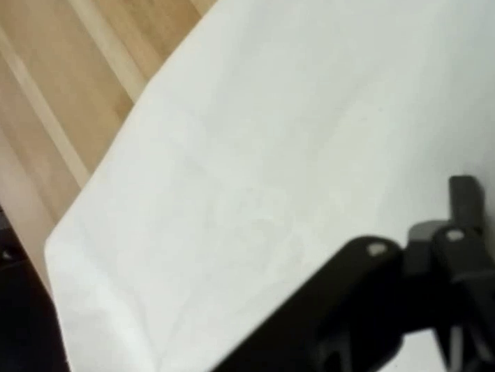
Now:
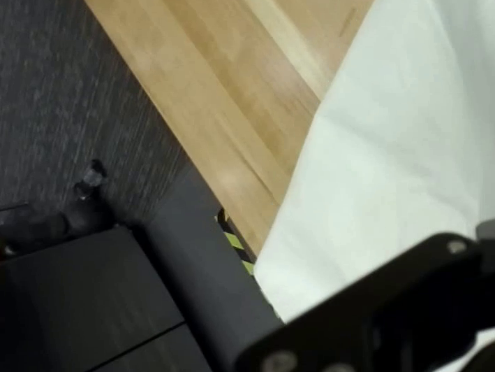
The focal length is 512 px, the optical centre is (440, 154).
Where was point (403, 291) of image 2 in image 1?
on the gripper
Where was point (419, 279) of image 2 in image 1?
on the gripper
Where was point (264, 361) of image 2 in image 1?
on the gripper
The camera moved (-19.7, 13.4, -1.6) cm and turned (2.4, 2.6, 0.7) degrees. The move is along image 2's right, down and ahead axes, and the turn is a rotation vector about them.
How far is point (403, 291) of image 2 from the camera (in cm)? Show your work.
Same point in image 1: it moves with the camera, so can't triangulate
Depth by eye ≈ 10.2 cm
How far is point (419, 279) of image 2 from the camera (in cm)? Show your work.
Same point in image 1: it moves with the camera, so can't triangulate
Depth by eye ≈ 10.6 cm
